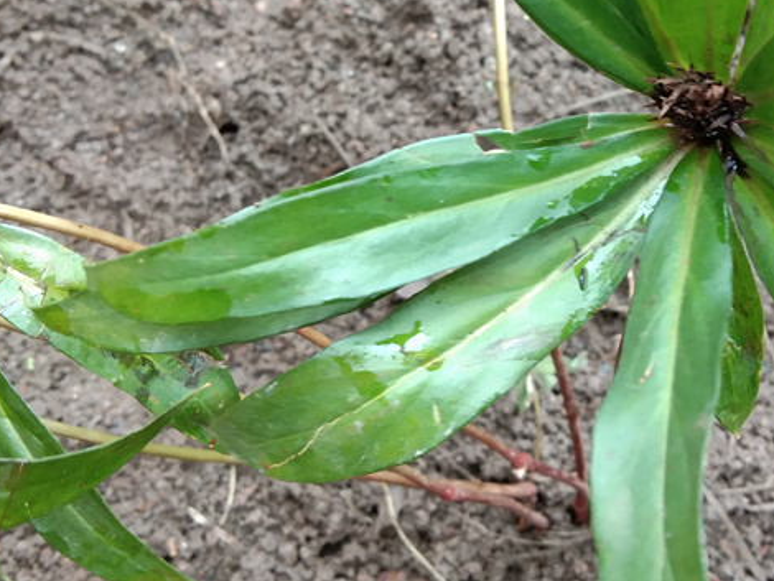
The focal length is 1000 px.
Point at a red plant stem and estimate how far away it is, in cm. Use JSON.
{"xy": [575, 436], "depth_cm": 17.5}
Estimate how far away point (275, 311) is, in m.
0.114
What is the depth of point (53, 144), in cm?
23.4
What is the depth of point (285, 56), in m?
0.237
